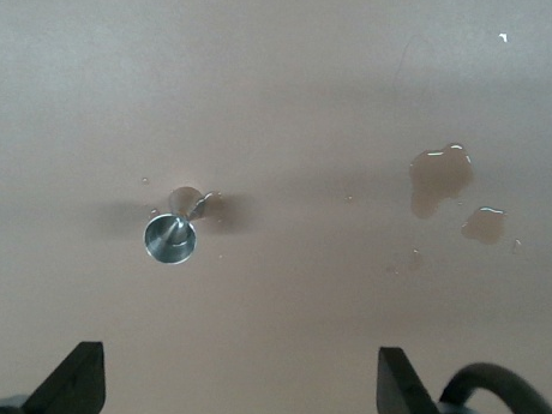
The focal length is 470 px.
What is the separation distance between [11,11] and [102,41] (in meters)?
0.09

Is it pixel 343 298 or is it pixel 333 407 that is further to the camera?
pixel 333 407

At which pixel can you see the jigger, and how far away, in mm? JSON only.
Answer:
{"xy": [172, 239], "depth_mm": 428}

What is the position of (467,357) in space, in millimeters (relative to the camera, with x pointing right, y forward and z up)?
(251, 616, -196)

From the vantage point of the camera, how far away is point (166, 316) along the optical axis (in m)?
0.57

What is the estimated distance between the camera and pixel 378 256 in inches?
22.28

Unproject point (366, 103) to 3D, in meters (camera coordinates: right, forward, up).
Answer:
(0.100, 0.512, 0.114)

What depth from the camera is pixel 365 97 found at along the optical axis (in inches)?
20.10

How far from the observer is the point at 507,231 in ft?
1.86

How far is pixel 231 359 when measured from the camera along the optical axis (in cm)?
59.2

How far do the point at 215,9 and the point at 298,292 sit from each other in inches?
13.25

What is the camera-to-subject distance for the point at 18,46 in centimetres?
47.1

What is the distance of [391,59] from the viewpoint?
0.50 m

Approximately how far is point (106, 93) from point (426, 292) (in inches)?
17.48

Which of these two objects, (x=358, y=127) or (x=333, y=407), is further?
(x=333, y=407)

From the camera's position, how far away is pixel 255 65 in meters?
0.49

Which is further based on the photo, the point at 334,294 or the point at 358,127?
the point at 334,294

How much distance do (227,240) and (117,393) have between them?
0.25m
